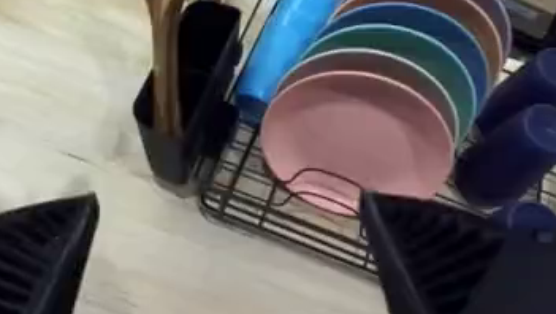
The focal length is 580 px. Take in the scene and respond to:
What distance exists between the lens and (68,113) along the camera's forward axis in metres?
0.604

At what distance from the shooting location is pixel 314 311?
55.8cm

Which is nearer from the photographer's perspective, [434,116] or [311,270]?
[434,116]

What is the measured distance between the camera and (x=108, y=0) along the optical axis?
26.93 inches

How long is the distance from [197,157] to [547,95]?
13.69 inches

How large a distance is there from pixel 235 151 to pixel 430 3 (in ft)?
0.791

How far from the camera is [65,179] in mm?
569

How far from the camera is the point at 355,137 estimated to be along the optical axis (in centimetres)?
55.6

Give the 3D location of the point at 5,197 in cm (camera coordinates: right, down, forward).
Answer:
(-26.8, 4.0, 54.9)

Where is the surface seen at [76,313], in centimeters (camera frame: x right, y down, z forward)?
(-18.3, 14.2, 51.3)

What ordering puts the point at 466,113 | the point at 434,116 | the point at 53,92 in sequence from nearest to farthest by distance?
the point at 434,116 → the point at 466,113 → the point at 53,92

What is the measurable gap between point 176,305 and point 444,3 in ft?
1.215

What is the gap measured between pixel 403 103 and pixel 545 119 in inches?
5.68

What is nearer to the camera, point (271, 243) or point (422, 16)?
point (422, 16)

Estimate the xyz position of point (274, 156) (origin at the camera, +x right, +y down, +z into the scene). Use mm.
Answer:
(-4, -1, 579)

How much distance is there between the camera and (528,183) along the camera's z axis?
1.945 ft

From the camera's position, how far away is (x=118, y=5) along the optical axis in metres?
0.683

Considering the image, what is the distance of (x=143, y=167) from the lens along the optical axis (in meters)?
0.592

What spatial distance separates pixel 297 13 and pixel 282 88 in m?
0.111

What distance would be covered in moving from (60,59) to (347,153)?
33.5 centimetres

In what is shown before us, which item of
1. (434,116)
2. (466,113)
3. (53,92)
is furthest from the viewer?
(53,92)

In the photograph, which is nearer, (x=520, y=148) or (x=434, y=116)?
(x=434, y=116)

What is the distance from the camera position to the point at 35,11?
2.155 ft
